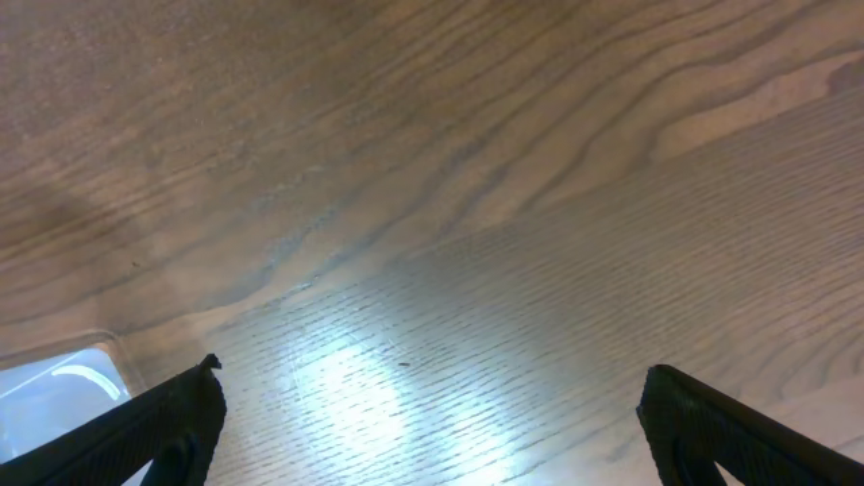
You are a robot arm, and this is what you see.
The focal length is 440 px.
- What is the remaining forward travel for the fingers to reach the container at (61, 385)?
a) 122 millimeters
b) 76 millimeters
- a)
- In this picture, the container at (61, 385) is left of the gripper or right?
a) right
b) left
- b)
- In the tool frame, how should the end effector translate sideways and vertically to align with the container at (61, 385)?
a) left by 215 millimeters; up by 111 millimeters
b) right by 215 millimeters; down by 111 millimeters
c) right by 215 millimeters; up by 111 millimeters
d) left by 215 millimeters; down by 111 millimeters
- d)
